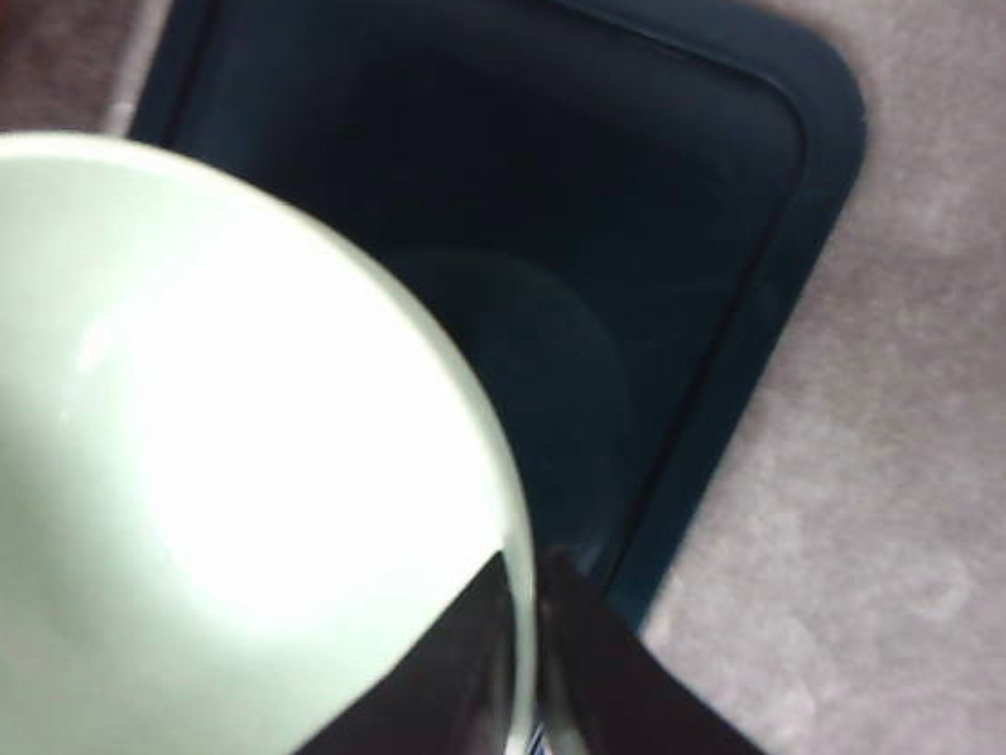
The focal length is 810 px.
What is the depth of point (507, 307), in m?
0.182
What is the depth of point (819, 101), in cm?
16.1
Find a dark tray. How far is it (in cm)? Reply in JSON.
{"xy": [599, 157], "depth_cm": 17.5}
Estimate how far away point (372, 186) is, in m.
0.187
